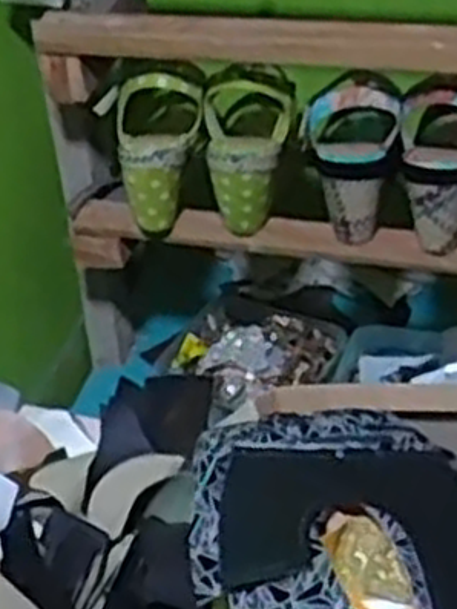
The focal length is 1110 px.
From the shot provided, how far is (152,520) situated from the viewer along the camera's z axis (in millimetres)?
815

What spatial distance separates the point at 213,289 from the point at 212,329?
21.3 centimetres

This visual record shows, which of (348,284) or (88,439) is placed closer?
(88,439)

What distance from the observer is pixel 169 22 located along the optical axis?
3.066ft

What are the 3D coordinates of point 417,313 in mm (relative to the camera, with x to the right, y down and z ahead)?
(229, 10, 1373)

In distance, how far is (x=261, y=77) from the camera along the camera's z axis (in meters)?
0.980

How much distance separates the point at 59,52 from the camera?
966 millimetres

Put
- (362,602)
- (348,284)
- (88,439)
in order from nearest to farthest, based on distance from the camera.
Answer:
(362,602)
(88,439)
(348,284)

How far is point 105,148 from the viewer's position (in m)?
1.119

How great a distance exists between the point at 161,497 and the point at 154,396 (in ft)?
0.293

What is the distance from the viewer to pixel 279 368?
3.793 feet

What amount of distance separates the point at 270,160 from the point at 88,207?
0.212 meters

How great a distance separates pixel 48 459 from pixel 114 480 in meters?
0.097

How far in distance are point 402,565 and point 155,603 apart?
0.528ft

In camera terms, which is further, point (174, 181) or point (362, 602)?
point (174, 181)

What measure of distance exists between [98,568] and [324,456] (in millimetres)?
178

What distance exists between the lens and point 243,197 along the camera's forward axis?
992mm

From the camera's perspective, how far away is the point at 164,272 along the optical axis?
4.644 feet

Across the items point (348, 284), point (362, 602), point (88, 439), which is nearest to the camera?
point (362, 602)

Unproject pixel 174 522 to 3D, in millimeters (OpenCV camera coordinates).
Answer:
(-40, 159, 816)

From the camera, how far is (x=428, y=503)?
74.3 centimetres

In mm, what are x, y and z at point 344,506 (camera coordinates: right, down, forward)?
(75, 132, 740)
